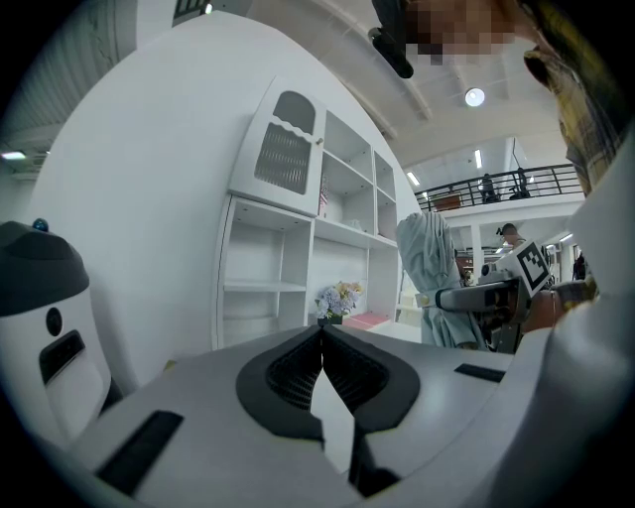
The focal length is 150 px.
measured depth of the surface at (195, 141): 451 millimeters
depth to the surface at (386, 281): 962 millimeters
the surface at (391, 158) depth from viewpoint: 1598 millimeters
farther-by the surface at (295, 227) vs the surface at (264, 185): 192 millimeters
